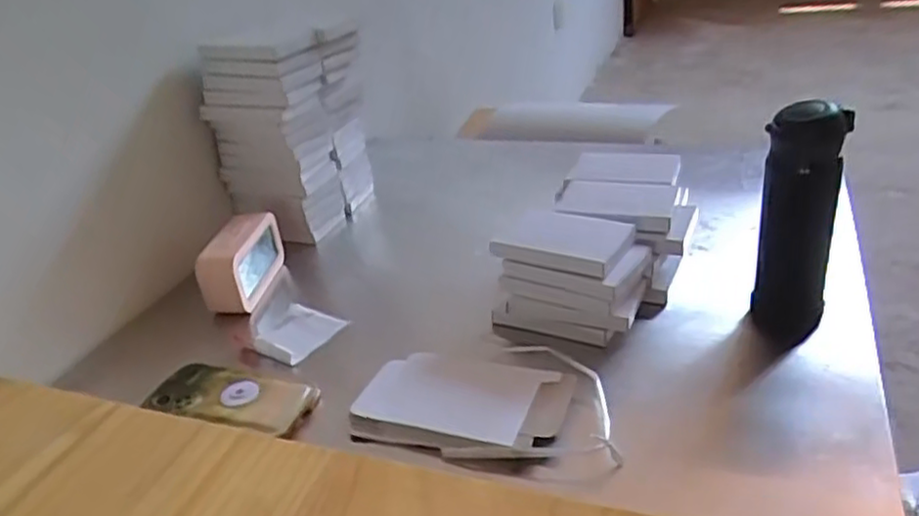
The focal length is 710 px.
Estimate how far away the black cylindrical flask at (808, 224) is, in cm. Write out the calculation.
Opposite edges: (815, 99), (776, 343)
True size across the line of sight ~ 23.7 cm
Apparent size = sqrt((815 - 776)**2 + (343 - 99)**2) = 247 px
Distance from the camera = focal length * true size / apparent size = 710 * 23.7 / 247 = 68.1 cm
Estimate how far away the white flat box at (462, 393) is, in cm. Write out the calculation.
Opposite edges: (360, 392), (564, 416)
True size across the line of sight ~ 18.8 cm
Apparent size = sqrt((564 - 360)**2 + (416 - 392)**2) = 205 px
Distance from the camera = focal length * true size / apparent size = 710 * 18.8 / 205 = 65.1 cm
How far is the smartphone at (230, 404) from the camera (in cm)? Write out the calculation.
Opposite edges: (162, 382), (309, 413)
True size across the line of sight ~ 14.4 cm
Apparent size = sqrt((309 - 162)**2 + (413 - 382)**2) = 150 px
Distance from the camera = focal length * true size / apparent size = 710 * 14.4 / 150 = 68.2 cm
